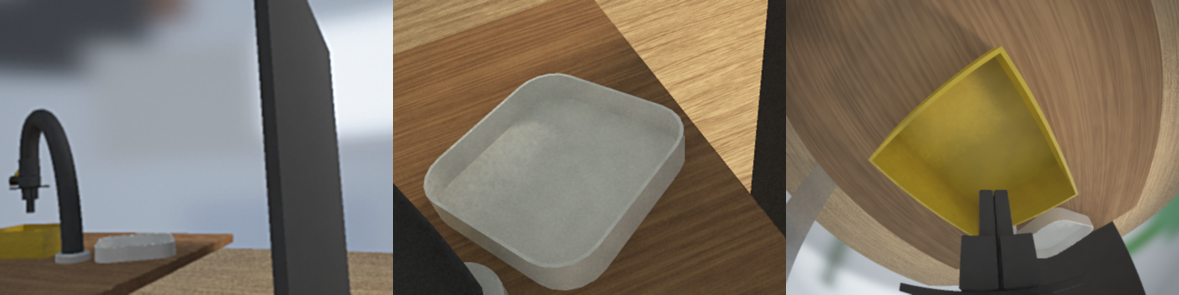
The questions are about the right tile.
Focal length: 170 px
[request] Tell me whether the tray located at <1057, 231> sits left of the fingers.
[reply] No
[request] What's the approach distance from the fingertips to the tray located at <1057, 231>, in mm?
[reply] 102
